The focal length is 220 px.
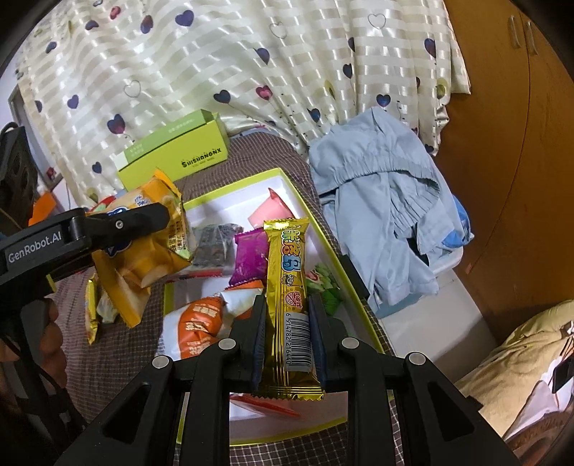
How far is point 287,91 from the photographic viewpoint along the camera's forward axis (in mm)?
495

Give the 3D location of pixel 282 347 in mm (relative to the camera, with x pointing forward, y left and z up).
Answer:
(99, 2, -50)

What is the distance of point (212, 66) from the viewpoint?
40.4 centimetres

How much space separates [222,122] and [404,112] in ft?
1.786

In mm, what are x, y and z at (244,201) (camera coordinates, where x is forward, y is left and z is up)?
(298, 57, 58)

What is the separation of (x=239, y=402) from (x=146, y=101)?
653 mm

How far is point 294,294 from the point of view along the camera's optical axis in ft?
0.394

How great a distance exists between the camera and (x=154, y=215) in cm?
12.7

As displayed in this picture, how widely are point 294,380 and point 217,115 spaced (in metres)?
0.578

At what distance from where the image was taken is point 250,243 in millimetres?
196

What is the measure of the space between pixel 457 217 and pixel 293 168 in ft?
1.341

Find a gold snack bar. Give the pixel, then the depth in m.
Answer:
[287,272], 0.133 m

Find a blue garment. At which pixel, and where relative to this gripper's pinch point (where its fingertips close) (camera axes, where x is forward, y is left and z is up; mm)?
(387, 215), offset (292, -210, 94)

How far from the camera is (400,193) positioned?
41.2cm

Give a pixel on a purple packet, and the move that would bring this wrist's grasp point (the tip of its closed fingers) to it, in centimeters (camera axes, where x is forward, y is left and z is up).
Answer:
[251, 258], offset (5.6, 3.0, 2.4)

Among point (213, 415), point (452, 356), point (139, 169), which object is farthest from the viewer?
point (452, 356)

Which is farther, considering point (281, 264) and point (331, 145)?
point (331, 145)

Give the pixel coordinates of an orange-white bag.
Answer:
(197, 326)

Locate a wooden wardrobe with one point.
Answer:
(520, 179)

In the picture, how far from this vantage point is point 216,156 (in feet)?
1.441

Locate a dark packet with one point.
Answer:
(215,244)

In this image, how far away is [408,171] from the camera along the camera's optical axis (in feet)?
1.306

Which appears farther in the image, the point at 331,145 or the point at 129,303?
the point at 331,145
